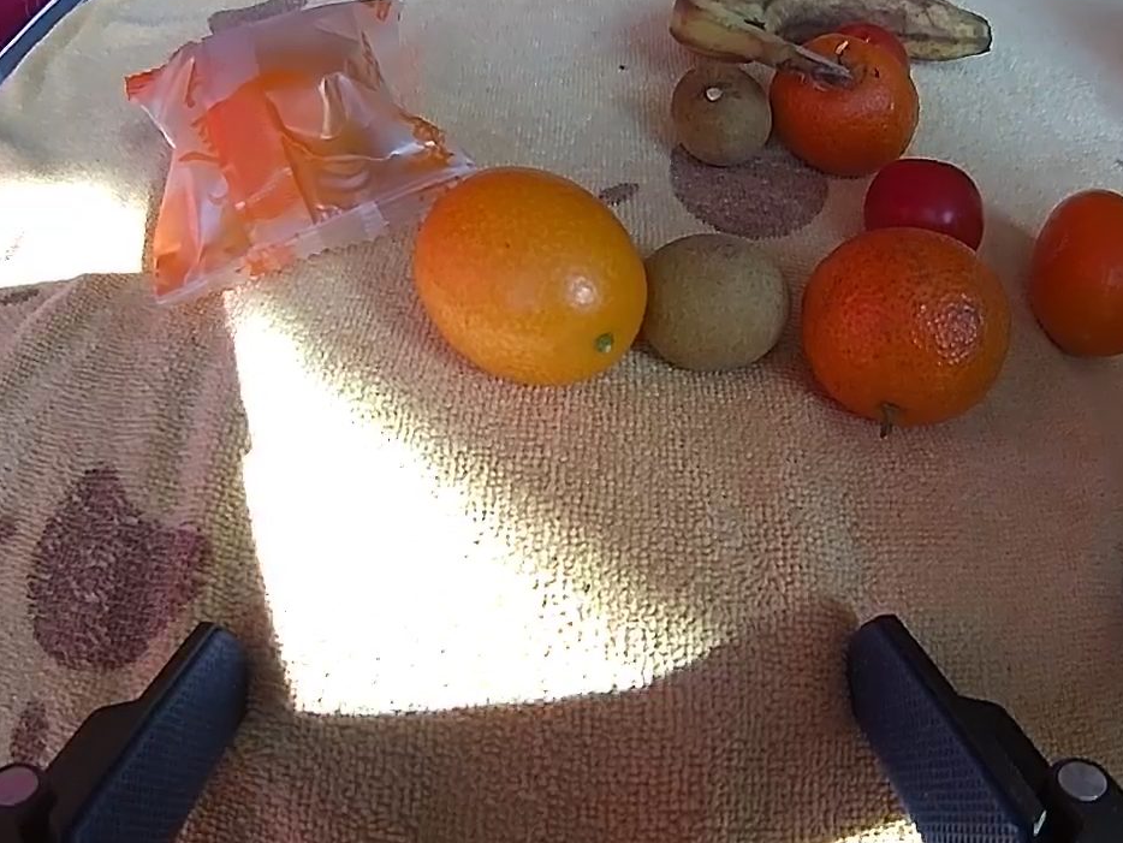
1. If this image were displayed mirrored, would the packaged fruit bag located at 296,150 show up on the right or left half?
Right
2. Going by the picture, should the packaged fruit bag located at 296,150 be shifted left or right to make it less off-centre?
Right
